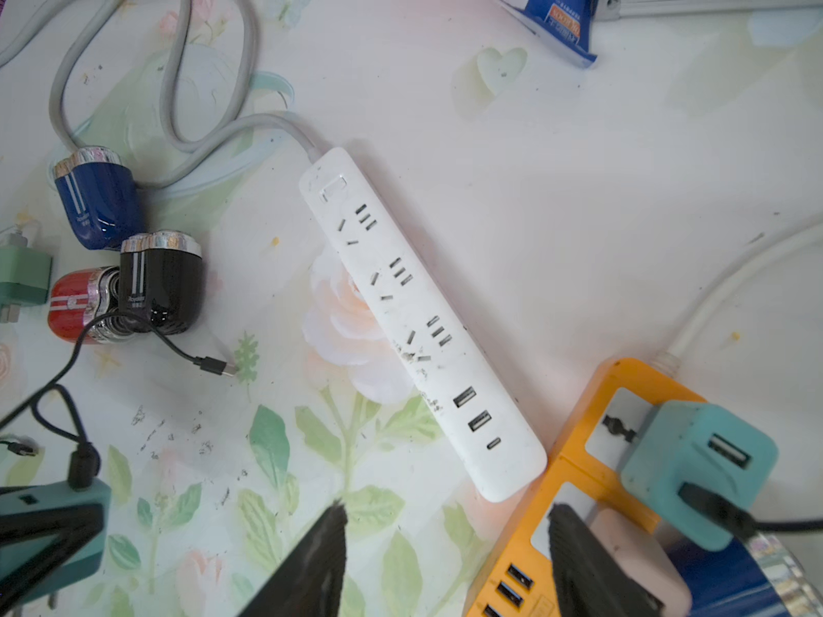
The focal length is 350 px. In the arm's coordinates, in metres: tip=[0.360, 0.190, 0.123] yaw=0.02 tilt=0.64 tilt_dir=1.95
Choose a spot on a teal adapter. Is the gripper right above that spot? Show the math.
Teal adapter: pixel (698, 446)
Where the gripper would land: (493, 450)
Offset right in the image: about 0.075 m
Offset up in the image: about 0.015 m
Image right, in the arm's axes = (cos(yaw), sin(yaw)) = (cos(0.02), sin(0.02)) = (1.000, 0.020)
Image up, in the arm's axes = (-sin(yaw), cos(yaw)) = (-0.020, 1.000)
Move = offset right * image right + offset up * image up = 0.075 * (1.000, 0.020) + 0.015 * (-0.020, 1.000) = (0.075, 0.017) m
New position = tip + move = (0.360, 0.190) + (0.075, 0.017) = (0.435, 0.207) m
Distance to move = sqrt(0.075^2 + 0.017^2) = 0.077 m
Lined up (within 0.02 m)? 0.077 >= 0.02, so no
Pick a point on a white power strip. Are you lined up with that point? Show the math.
White power strip: pixel (478, 416)
Where the gripper would land: (493, 450)
Offset right in the image: about -0.008 m
Offset up in the image: about 0.016 m
Image right, in the arm's axes = (cos(yaw), sin(yaw)) = (cos(0.02), sin(0.02)) = (1.000, 0.020)
Image up, in the arm's axes = (-sin(yaw), cos(yaw)) = (-0.020, 1.000)
Move = offset right * image right + offset up * image up = -0.008 * (1.000, 0.020) + 0.016 * (-0.020, 1.000) = (-0.008, 0.016) m
New position = tip + move = (0.360, 0.190) + (-0.008, 0.016) = (0.352, 0.206) m
Distance to move = sqrt((-0.008)^2 + 0.016^2) = 0.018 m
Lined up (within 0.02 m)? 0.018 < 0.02, so yes
